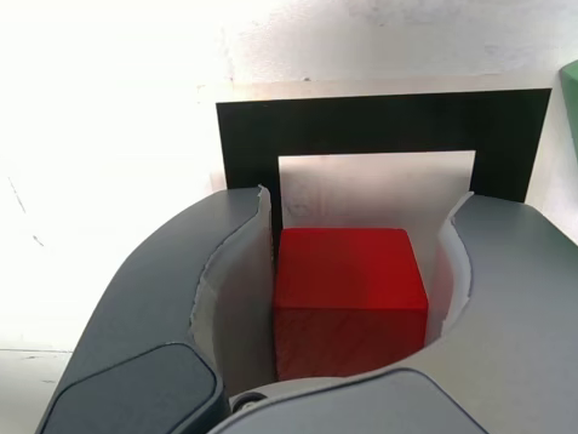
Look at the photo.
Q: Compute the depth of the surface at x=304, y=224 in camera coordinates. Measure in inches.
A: Roughly 6.5 in from the viewpoint.
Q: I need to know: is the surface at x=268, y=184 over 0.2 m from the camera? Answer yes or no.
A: No.
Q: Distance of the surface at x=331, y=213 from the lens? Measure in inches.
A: I'd estimate 6.4 in.
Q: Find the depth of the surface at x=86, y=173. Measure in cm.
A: Somewhere near 16.0 cm.
